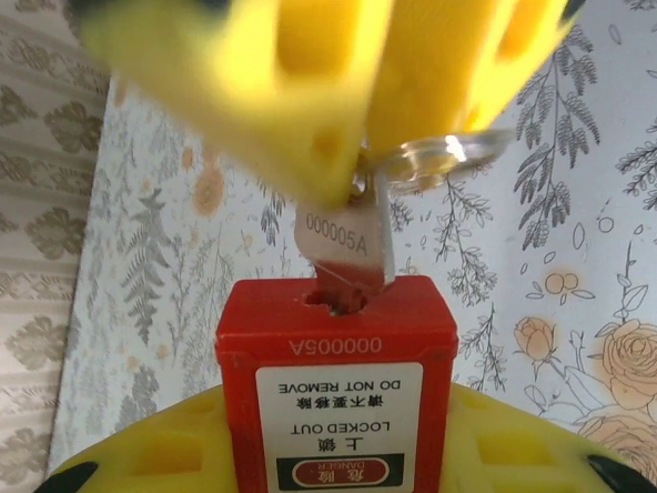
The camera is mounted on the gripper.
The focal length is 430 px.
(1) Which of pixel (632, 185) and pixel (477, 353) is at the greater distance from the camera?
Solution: Pixel (477, 353).
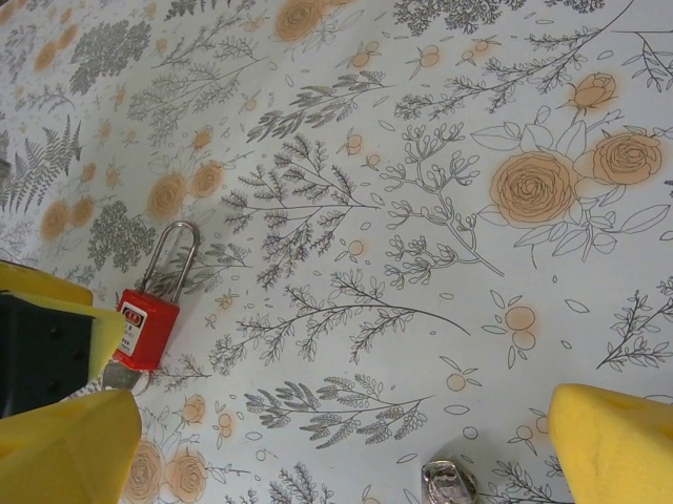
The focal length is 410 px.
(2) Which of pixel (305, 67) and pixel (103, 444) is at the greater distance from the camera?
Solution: Pixel (305, 67).
